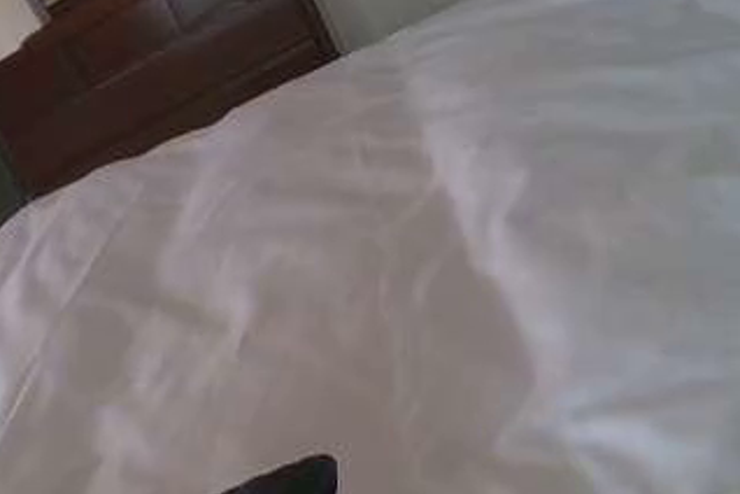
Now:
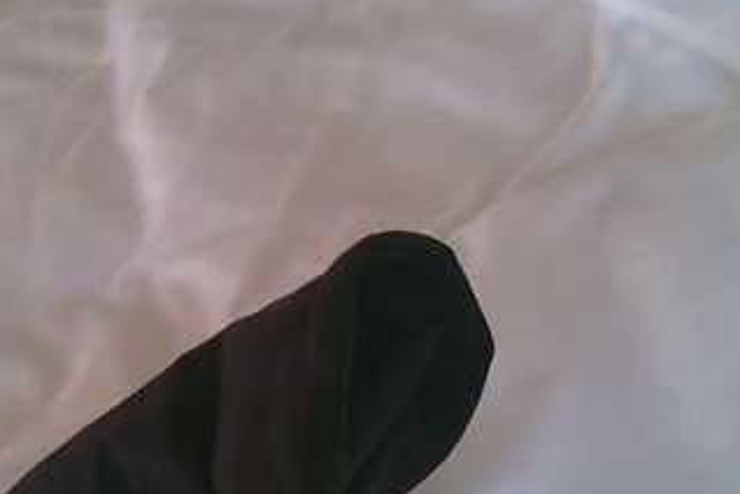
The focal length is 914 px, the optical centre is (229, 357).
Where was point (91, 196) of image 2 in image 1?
[458, 333]
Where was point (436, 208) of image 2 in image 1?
out of view
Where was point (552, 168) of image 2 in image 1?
out of view
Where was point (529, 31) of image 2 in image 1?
out of view
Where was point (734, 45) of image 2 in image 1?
out of view
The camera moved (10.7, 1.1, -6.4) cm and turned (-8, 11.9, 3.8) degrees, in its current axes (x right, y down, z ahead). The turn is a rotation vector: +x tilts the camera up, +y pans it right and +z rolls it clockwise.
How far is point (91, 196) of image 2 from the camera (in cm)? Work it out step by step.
In image 1: (458, 333)
Lens distortion: small
Without the rotation = (458, 333) rotated by (8, -11.9, -3.8) degrees = (259, 197)
Parallax in x = 259 − 91 = 168 px
Pixels from centre = 259 − 229 = 30 px
Depth = (focal length × move right − pixels from centre × move ahead) / parallax = (914 × 10.7 − 30 × (-6.4)) / 168 = (9779.8 − (-192)) / 168 = 9971.8 / 168 = 59.4 cm
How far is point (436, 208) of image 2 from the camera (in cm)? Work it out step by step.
In image 1: out of view, so can't triangulate
Estimated depth ≈ 42.4 cm
